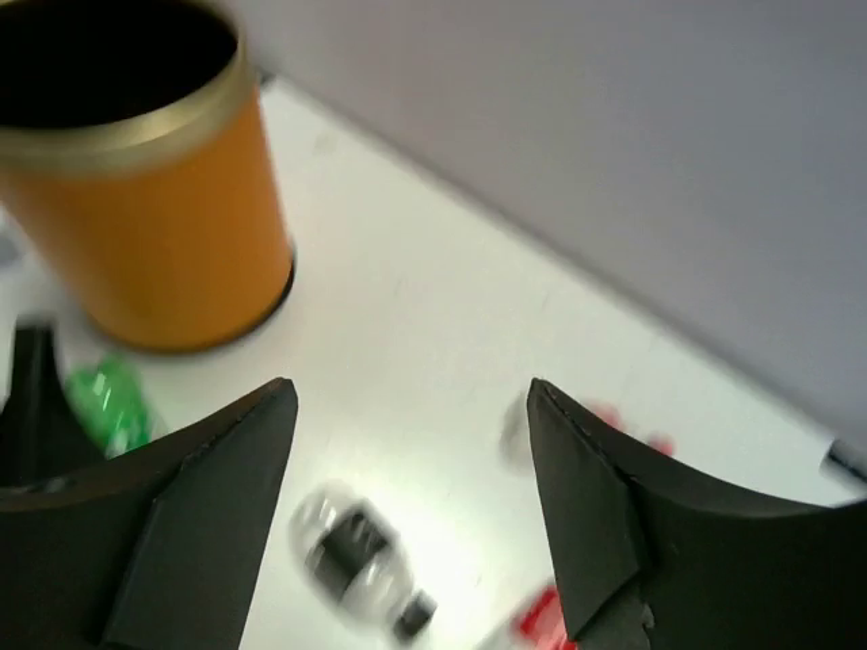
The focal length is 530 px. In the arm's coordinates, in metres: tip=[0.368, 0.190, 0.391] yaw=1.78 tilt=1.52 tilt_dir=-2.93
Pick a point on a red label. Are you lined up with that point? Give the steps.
Red label: pixel (539, 626)
Spot straight below the gripper: (382, 601)
Offset right in the image ~ 0.123 m
Offset up in the image ~ -0.016 m
Image right, in the arm's axes = (cos(yaw), sin(yaw)) = (cos(1.78), sin(1.78)) = (-0.208, 0.978)
Image up, in the arm's axes = (-sin(yaw), cos(yaw)) = (-0.978, -0.208)
Move = offset right * image right + offset up * image up = 0.123 * (-0.208, 0.978) + (-0.016) * (-0.978, -0.208) = (-0.010, 0.124) m
Target = tip + move = (0.368, 0.190) + (-0.010, 0.124) = (0.358, 0.314) m
Length of the move = sqrt((-0.010)**2 + 0.124**2) = 0.124 m
Lined up (within 0.02 m)? 0.124 >= 0.02, so no
